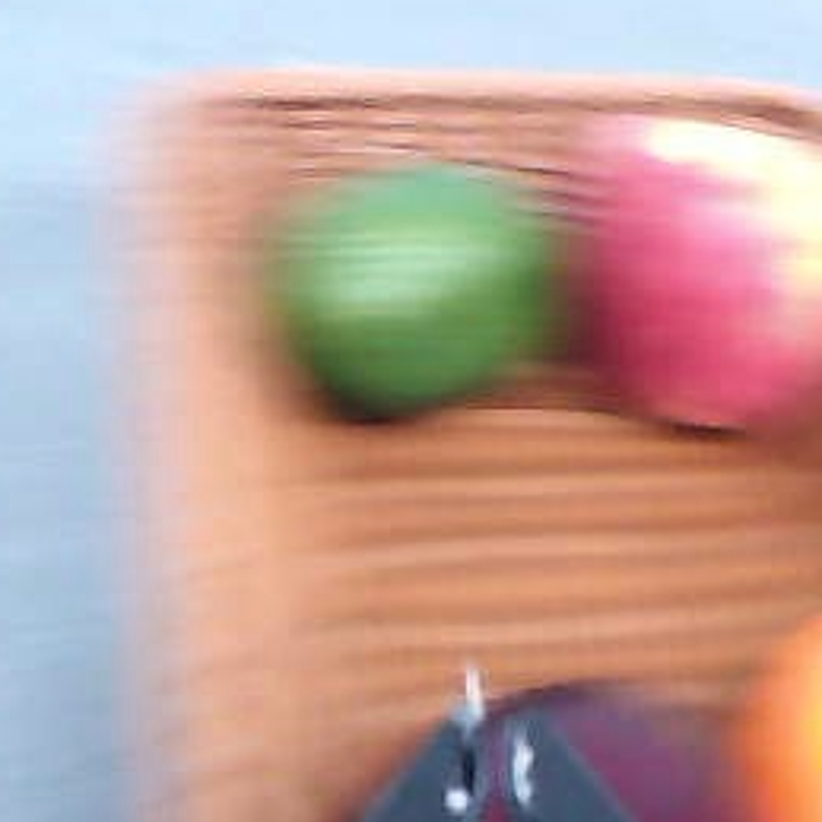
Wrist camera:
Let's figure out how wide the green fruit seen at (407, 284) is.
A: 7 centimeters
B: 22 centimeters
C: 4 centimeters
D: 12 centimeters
A

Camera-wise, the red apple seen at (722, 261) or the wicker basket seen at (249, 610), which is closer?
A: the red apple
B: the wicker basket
B

